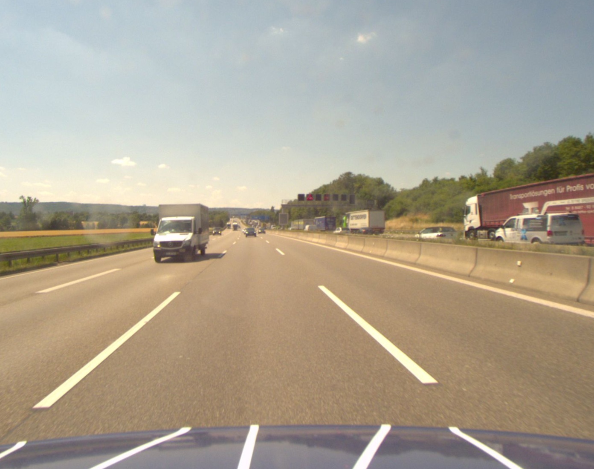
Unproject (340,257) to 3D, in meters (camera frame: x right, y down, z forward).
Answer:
(1.97, 1.15, 19.94)

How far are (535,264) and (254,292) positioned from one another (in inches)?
248

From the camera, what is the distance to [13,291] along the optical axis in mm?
10745

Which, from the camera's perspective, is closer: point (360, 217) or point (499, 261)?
point (499, 261)

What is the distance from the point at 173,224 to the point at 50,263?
634cm

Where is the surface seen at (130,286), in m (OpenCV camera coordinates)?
(-5.06, 1.56, 11.08)

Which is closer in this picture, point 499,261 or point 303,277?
point 499,261

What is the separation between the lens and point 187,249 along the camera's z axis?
18.2 metres

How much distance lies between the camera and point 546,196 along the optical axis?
26.4m

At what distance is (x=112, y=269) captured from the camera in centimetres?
1647

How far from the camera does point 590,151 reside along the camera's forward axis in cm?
5475

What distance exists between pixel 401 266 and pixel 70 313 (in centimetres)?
1127

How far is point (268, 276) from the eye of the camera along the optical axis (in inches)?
502

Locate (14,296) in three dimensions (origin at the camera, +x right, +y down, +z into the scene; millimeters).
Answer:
(-7785, 1699, 9776)

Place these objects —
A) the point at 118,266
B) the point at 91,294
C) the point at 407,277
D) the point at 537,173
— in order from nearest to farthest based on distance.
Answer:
1. the point at 91,294
2. the point at 407,277
3. the point at 118,266
4. the point at 537,173

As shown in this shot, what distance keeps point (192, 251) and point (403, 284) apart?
36.1ft

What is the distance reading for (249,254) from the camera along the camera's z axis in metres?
23.9

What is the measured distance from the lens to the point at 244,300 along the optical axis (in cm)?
887

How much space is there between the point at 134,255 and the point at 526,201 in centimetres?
2670

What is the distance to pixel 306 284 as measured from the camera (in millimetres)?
11074

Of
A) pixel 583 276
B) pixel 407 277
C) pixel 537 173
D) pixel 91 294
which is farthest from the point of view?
pixel 537 173

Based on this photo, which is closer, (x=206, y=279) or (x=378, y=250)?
(x=206, y=279)

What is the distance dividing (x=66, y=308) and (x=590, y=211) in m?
25.9
